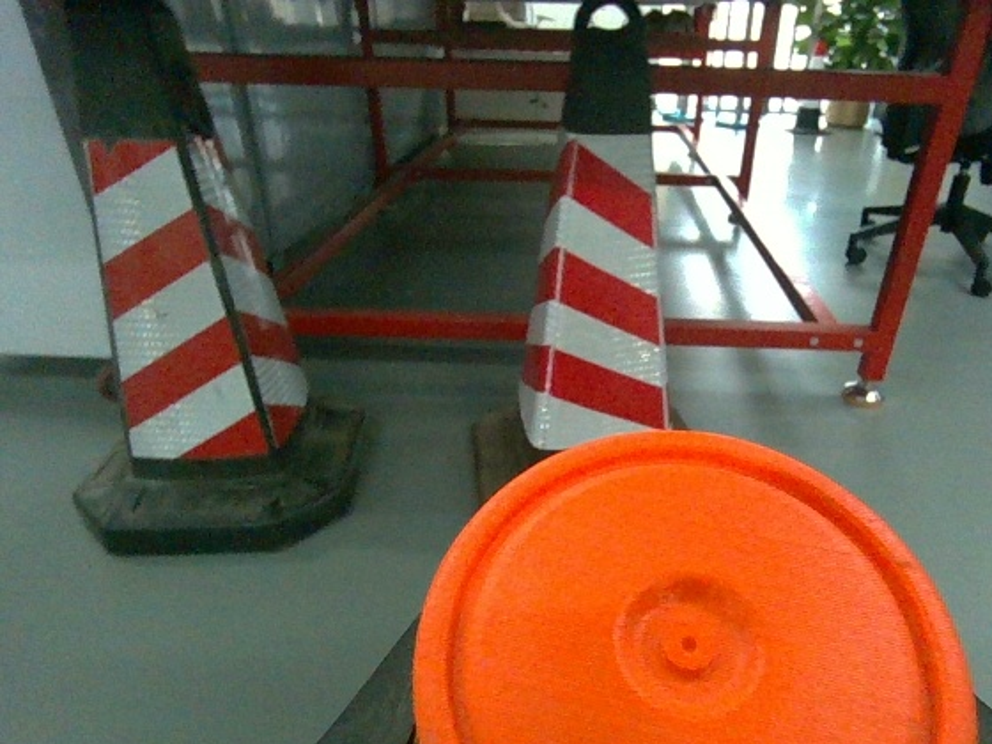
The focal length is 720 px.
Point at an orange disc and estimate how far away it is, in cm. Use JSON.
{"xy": [682, 647], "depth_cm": 6.4}
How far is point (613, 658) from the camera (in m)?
0.064
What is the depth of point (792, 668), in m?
0.063
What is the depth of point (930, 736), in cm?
6.1
